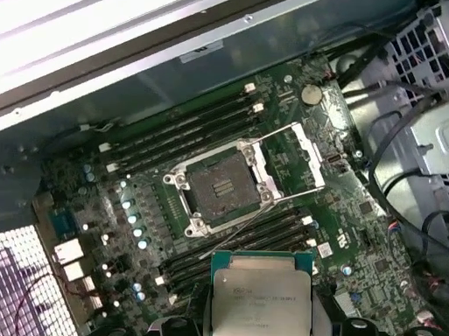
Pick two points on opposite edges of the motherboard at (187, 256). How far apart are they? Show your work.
True size ≈ 28.5 cm
Edge pixels: (86, 294), (365, 190)
Size in pixels = √((365 - 86)² + (294 - 190)²) = 298 px
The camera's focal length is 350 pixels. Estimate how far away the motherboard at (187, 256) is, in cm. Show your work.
Depth = focal length × true size / size in pixels = 350 × 28.5 / 298 = 33.5 cm
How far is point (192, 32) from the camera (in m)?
0.190
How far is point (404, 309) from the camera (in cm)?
33.9
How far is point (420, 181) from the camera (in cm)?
35.6
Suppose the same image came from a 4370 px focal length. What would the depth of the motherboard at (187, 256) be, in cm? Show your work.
Depth = focal length × true size / size in pixels = 4370 × 28.5 / 298 = 417.9 cm
